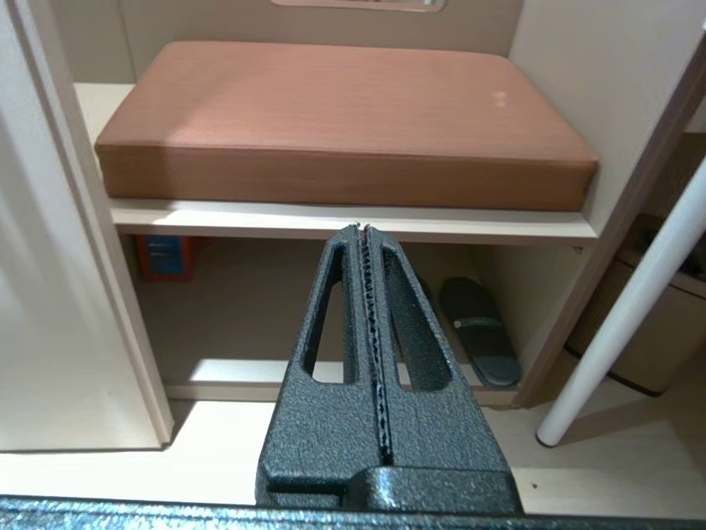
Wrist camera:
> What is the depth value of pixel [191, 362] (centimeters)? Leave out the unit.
86.3
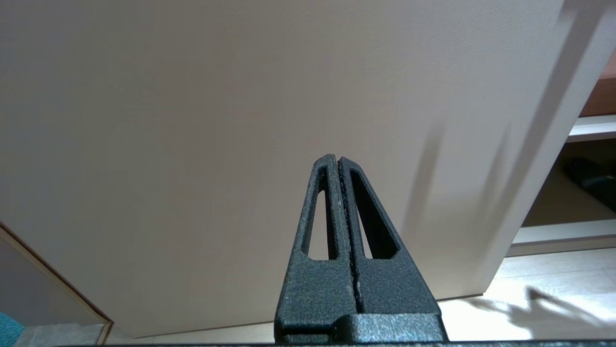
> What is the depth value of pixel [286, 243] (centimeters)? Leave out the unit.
60.4
